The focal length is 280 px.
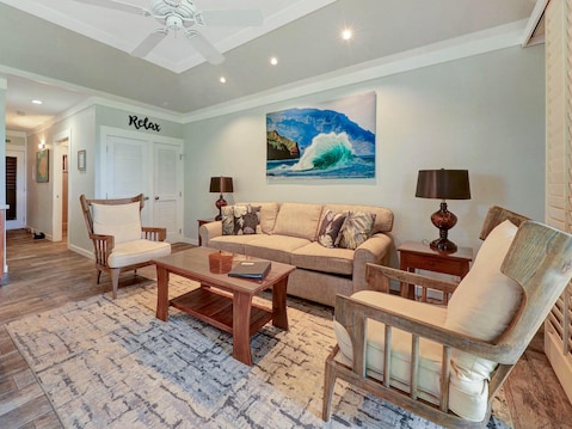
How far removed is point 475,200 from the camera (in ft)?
9.69

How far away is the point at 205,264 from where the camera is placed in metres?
2.20

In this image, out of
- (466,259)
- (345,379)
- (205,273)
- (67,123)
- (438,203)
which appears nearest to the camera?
(345,379)

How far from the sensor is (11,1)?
2217mm

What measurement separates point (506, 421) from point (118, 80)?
192 inches

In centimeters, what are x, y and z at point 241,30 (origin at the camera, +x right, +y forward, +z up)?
(-50, 301, 199)

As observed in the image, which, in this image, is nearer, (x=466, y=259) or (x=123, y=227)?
(x=466, y=259)

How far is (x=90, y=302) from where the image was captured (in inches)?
97.6

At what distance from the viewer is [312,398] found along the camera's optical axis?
1534mm

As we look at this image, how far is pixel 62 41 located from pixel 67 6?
478mm

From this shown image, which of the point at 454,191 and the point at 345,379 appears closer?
the point at 345,379

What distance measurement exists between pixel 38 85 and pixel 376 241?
4604 millimetres

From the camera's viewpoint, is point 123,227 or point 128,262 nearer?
point 128,262

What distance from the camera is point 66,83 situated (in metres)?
3.38

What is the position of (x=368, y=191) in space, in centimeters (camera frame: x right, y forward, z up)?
(93, 346, 27)

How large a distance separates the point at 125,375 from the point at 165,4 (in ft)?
7.49

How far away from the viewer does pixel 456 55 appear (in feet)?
9.74

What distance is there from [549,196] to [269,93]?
3.29 meters

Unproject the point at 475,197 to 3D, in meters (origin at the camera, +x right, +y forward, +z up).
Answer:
(1.76, 2.95, 0.16)

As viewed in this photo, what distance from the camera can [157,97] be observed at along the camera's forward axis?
429 cm

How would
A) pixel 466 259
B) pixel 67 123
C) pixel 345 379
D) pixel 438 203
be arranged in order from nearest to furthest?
pixel 345 379 → pixel 466 259 → pixel 438 203 → pixel 67 123

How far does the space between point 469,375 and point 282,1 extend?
3043 millimetres

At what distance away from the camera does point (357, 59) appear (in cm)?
327
